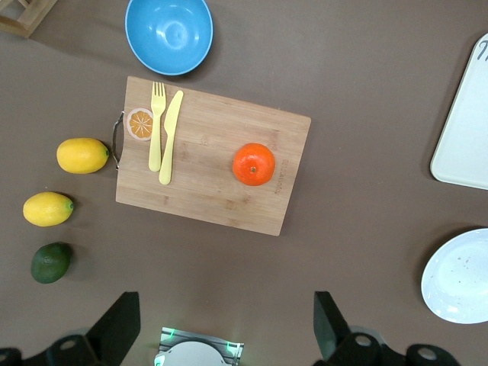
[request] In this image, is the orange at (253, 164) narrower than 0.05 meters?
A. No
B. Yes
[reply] A. No
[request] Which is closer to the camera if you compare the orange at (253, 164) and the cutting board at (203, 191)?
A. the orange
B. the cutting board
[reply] A. the orange
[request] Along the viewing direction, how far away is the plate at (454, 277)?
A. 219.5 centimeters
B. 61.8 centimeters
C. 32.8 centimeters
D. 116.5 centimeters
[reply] B. 61.8 centimeters
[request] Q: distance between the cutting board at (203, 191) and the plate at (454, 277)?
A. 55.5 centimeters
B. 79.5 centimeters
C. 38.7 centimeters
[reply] A. 55.5 centimeters
